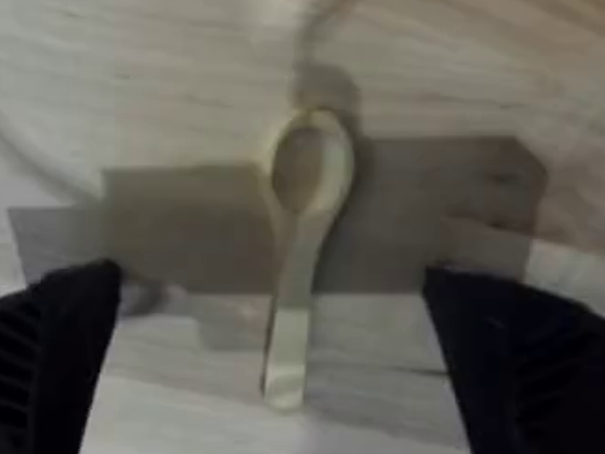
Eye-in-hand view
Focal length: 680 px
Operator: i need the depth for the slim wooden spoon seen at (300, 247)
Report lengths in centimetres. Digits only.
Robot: 19.5
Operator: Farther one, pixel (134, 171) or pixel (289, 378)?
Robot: pixel (289, 378)
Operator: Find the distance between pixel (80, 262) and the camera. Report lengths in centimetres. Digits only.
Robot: 20.0
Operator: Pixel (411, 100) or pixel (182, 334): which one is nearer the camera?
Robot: pixel (411, 100)
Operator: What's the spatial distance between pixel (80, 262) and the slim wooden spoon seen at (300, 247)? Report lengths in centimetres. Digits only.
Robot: 6.6
